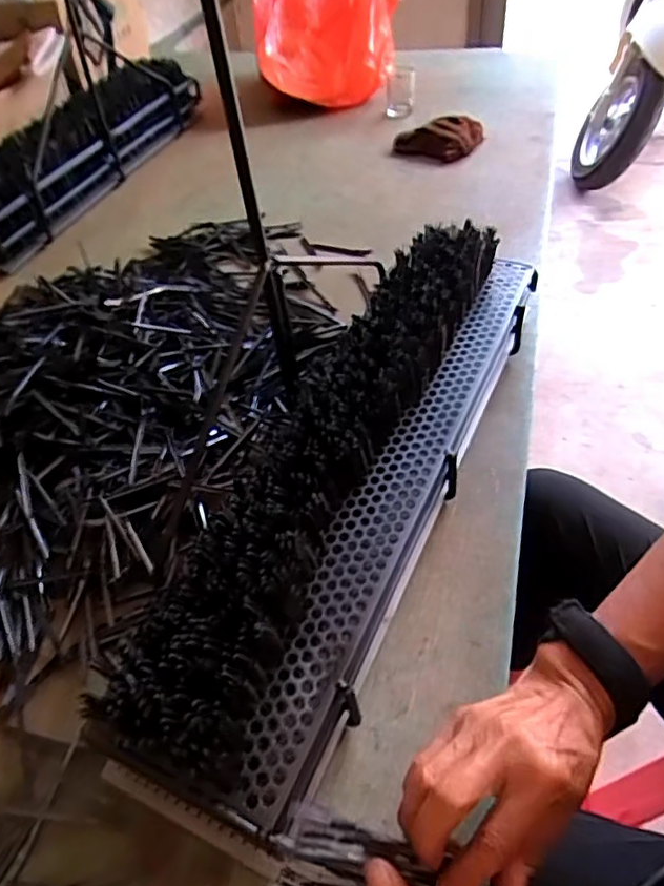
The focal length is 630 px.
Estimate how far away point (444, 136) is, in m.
1.045
